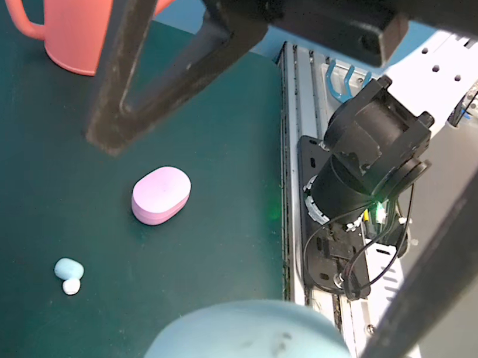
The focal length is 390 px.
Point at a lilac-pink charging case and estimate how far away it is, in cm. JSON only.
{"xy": [160, 192], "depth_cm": 35.6}
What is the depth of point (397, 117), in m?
0.339
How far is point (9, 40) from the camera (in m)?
0.437
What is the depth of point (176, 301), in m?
0.327
